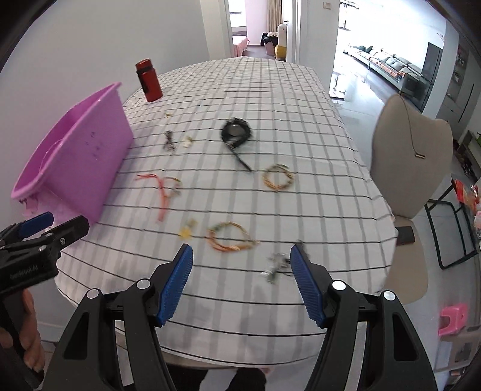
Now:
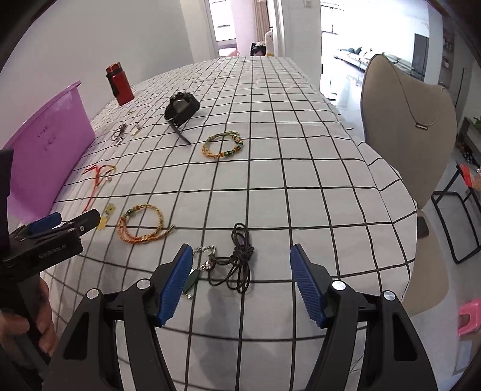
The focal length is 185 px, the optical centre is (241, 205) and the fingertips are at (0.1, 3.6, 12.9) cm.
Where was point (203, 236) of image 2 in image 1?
[277, 247]
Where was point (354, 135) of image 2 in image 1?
[365, 172]
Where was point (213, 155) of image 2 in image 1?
[273, 186]
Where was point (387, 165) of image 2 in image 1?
[383, 202]
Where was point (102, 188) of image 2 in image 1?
[172, 200]
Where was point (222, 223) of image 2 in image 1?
[288, 238]
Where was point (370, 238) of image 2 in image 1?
[366, 251]
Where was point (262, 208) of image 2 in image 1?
[310, 229]
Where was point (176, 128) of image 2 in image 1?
[231, 150]
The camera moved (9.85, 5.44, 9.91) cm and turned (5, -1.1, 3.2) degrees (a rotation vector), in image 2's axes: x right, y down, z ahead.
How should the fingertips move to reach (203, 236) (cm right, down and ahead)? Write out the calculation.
Same point in image 1: (277, 247)
Lens distortion: small
Without the rotation = (277, 247) rotated by (-5, 1.1, -3.2) degrees = (284, 262)
Parallax in x = 284 - 203 = 81 px
Pixels from centre = 284 - 241 = 43 px
Depth = (focal length * move right - pixels from centre * move ahead) / parallax = (185 * 9.85 - 43 * 9.91) / 81 = (1822.25 - 426.13) / 81 = 1396.12 / 81 = 17.2 cm
Right of the camera = (x - centre x) * depth / focal length = (203 - 241) * 17.2 / 185 = -3.5 cm
Down from the camera = (y - centre y) * depth / focal length = (236 - 205) * 17.2 / 185 = 2.9 cm
From the fingertips = (right, down, depth) - fingertips = (-3.5, 2.9, 17.2) - (0.1, 3.6, 12.9) = (-3.6, -0.7, 4.3) cm
Between the fingers? no
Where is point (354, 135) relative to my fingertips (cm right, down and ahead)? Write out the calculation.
Same point in image 1: (365, 172)
Lens distortion: too large to triangulate
Depth by eye ~ 23.9 cm
Right of the camera ~ 18.0 cm
Down from the camera ~ -11.1 cm
From the fingertips = (right, down, depth) - fingertips = (18.0, -11.1, 23.9) - (0.1, 3.6, 12.9) = (17.9, -14.7, 11.0) cm
Between the fingers? no
